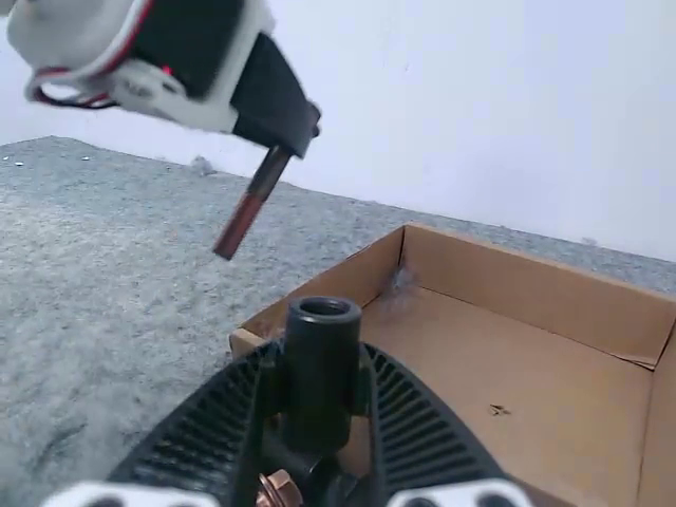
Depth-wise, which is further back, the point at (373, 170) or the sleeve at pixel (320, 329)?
the point at (373, 170)
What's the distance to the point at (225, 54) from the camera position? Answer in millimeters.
roughly 122 mm
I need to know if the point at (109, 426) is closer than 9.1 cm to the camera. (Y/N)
N
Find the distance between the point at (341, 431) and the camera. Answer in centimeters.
roughly 11.8 cm
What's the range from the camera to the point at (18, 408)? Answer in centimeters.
roughly 20.3 cm
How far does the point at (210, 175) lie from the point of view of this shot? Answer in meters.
roughly 0.542 m
